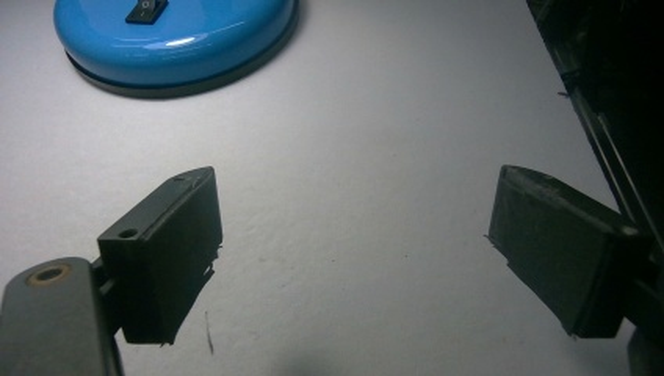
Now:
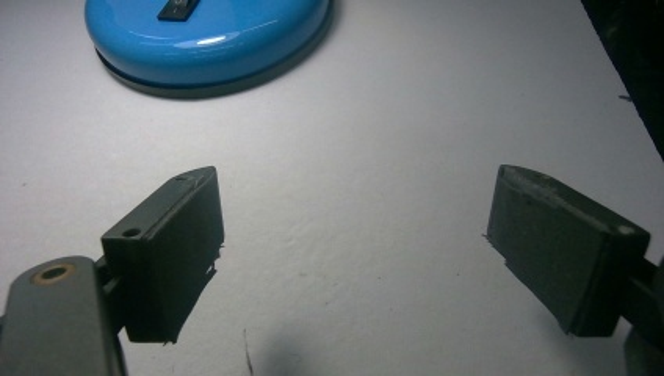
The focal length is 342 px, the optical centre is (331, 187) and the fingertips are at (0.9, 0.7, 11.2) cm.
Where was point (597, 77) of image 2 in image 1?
[540, 76]
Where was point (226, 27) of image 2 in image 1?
[194, 29]
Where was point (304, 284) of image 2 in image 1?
[263, 268]
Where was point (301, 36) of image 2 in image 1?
[267, 38]
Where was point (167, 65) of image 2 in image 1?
[137, 66]
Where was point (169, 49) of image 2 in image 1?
[139, 50]
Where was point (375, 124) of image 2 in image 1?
[334, 121]
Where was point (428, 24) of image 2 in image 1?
[387, 25]
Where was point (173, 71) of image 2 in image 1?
[142, 72]
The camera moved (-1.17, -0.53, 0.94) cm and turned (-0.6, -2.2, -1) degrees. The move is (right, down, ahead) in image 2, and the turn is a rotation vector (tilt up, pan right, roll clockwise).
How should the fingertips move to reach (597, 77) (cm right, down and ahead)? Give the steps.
Match in image 1: (540, 76)
Lens distortion: small
Corrected for the turn = (540, 76) rotated by (0.6, 2.2, 1) degrees = (561, 73)
Parallax in x = 561 - 597 = -36 px
Pixels from centre = 561 - 331 = 230 px
Depth = (focal length * move right - pixels from centre * move ahead) / parallax = (342 * (-1.17) - 230 * 0.94) / (-36) = (-400.14 - 216.2) / (-36) = -616.34 / (-36) = 17.1 cm
Right of the camera ≈ 13.5 cm
Down from the camera ≈ -5.6 cm
Offset = (right, down, depth) - fingertips = (13.5, -5.6, 17.1) - (0.9, 0.7, 11.2) = (12.6, -6.3, 5.9) cm
Is that point where the fingertips would close? no
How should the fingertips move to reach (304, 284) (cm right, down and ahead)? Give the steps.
Match in image 1: (263, 268)
Lens distortion: small
Corrected for the turn = (263, 268) rotated by (0.6, 2.2, 1) degrees = (275, 263)
Parallax in x = 275 - 304 = -29 px
Pixels from centre = 275 - 331 = -56 px
Depth = (focal length * move right - pixels from centre * move ahead) / parallax = (342 * (-1.17) - (-56) * 0.94) / (-29) = (-400.14 - (-52.64)) / (-29) = -347.5 / (-29) = 12.0 cm
Right of the camera = (x - centre x) * depth / focal length = (304 - 331) * 12.0 / 342 = -0.9 cm
Down from the camera = (y - centre y) * depth / focal length = (284 - 187) * 12.0 / 342 = 3.4 cm
Offset = (right, down, depth) - fingertips = (-0.9, 3.4, 12.0) - (0.9, 0.7, 11.2) = (-1.8, 2.7, 0.8) cm
Is that point where the fingertips would close? no
